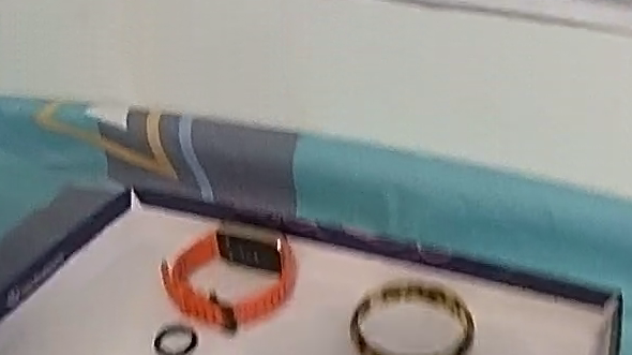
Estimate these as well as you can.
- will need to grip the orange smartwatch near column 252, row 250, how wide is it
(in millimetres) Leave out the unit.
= 68
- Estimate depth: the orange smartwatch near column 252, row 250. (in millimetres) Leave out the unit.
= 364
